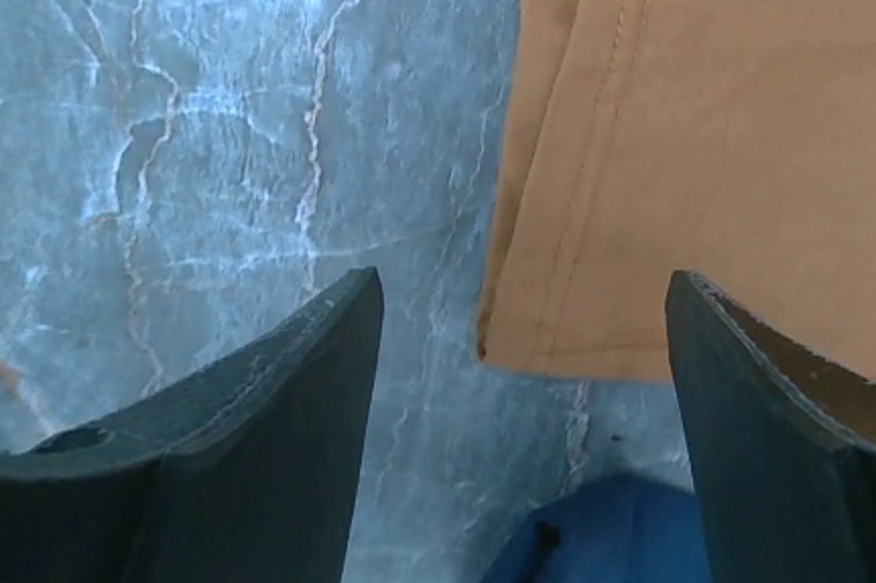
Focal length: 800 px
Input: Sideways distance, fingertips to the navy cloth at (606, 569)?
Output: About 0.8 inches to the right.
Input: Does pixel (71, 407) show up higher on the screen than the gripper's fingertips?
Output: No.
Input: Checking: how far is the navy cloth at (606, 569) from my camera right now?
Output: Roughly 7.5 inches from the viewpoint.
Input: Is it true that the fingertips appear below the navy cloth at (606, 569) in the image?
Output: No.
